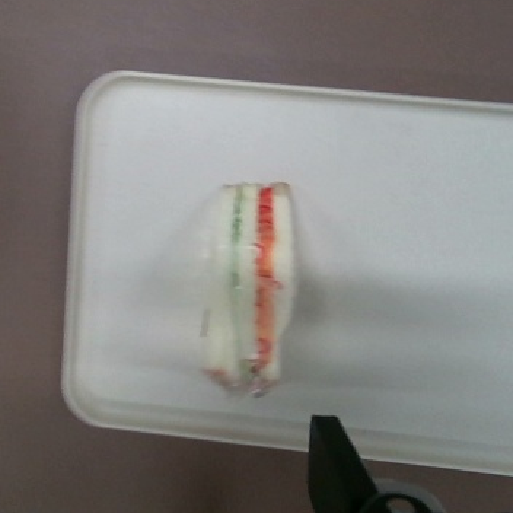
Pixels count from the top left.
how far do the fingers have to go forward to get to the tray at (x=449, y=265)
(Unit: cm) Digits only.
24.1
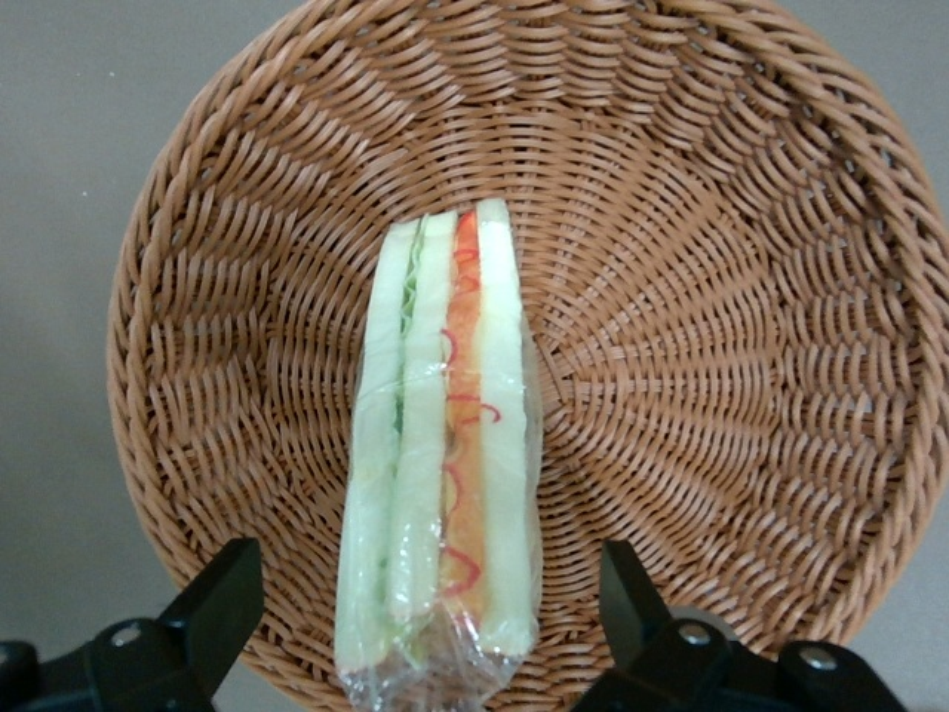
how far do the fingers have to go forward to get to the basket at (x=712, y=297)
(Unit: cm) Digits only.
7.3
